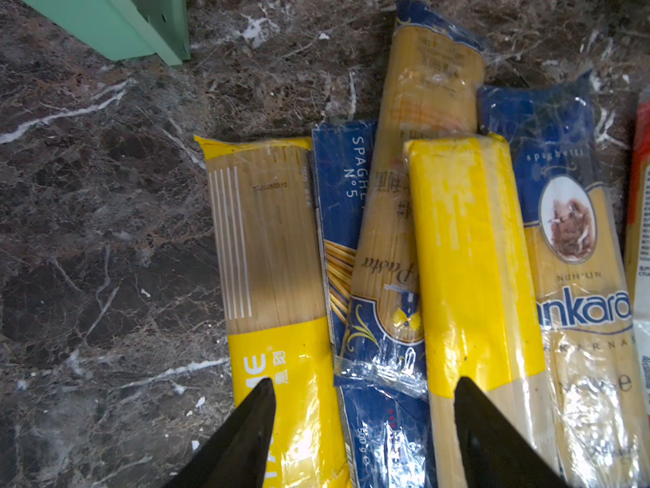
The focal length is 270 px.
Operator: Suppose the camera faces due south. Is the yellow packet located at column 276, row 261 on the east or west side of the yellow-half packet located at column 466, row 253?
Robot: east
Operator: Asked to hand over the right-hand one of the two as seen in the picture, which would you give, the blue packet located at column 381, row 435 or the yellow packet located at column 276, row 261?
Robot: the blue packet
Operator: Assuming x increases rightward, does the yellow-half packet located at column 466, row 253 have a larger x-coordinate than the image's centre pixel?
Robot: yes
